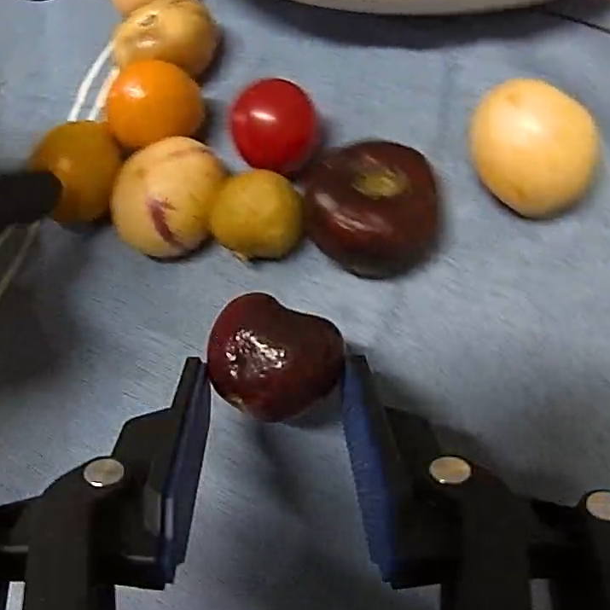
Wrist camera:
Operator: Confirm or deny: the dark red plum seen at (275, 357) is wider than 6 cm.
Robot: No
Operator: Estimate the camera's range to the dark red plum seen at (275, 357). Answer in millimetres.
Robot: The camera is 113 mm from the dark red plum seen at (275, 357).
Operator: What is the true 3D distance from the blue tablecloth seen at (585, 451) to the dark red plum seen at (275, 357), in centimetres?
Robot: That's roughly 8.5 cm.
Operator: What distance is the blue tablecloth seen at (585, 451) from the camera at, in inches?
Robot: About 4.4 in.
